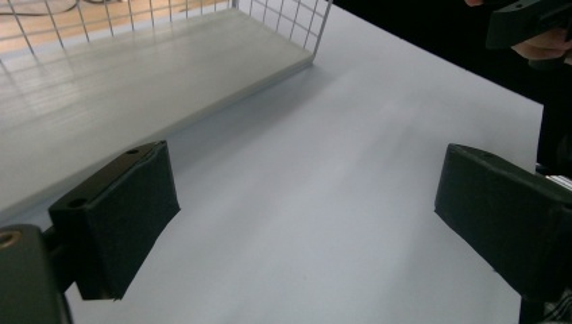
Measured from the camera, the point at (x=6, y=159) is 20.1 cm away.
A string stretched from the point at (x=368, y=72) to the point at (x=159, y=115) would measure 29.8 cm.
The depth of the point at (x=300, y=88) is 35.9 cm.
